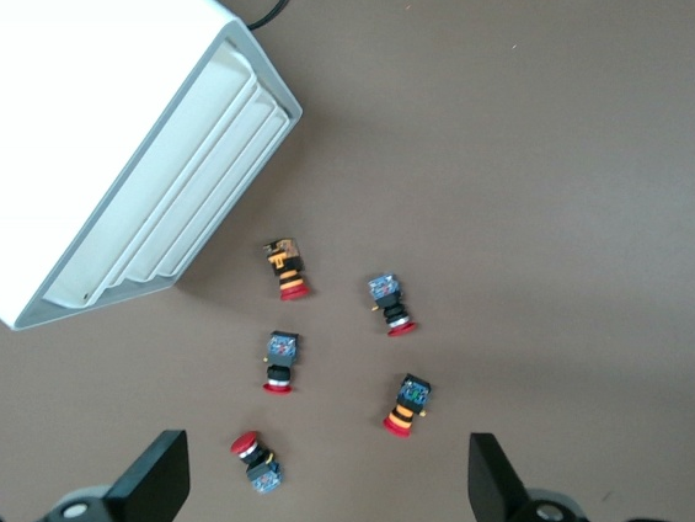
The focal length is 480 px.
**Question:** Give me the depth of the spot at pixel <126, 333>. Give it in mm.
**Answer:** 646mm

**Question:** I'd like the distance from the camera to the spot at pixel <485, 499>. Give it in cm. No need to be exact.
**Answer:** 13cm

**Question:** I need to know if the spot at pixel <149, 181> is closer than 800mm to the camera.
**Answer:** Yep

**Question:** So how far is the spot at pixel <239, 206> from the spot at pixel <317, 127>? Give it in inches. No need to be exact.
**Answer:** 6in

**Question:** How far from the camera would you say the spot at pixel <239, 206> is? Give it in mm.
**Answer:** 624mm

